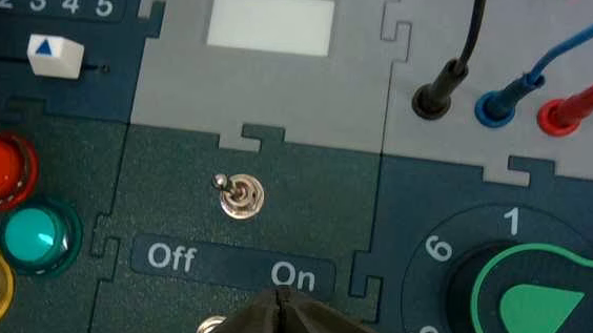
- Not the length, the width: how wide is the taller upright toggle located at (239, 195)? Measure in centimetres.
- 1.7 cm
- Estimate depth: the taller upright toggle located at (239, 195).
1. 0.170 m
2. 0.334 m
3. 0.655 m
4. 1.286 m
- 1
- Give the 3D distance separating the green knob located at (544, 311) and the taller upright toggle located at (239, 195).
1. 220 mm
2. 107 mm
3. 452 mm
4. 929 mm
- 2
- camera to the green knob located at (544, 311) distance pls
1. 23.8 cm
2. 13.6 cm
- 2
